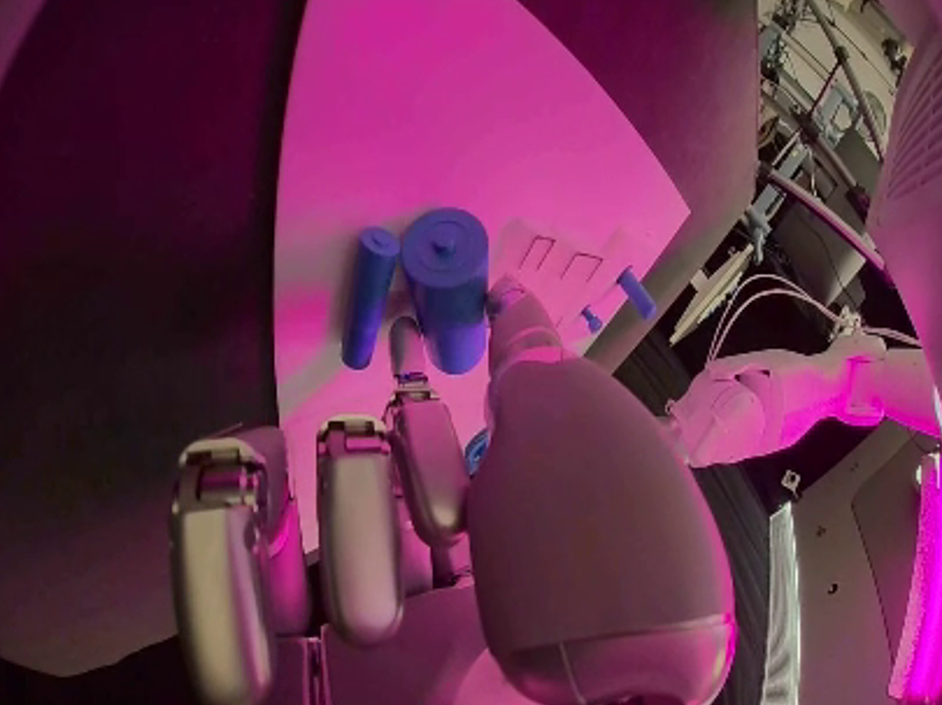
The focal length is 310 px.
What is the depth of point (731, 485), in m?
1.808
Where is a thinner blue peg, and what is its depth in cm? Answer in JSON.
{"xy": [370, 298], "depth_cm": 10.8}
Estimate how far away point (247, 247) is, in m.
0.081
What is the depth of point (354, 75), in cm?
6.4
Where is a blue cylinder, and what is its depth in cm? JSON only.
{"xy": [447, 285], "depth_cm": 11.3}
